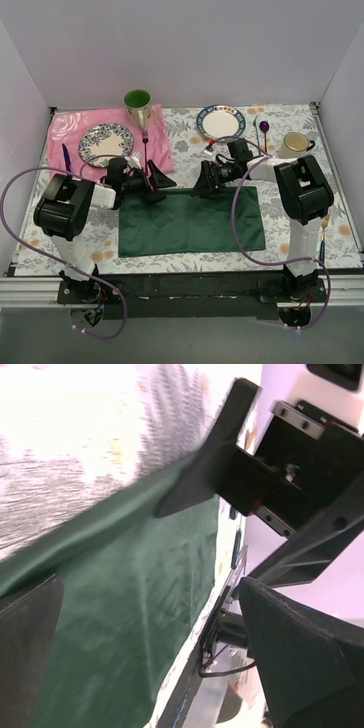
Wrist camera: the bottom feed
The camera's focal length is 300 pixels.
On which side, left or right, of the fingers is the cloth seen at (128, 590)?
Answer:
left
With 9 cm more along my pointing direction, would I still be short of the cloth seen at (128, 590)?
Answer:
no
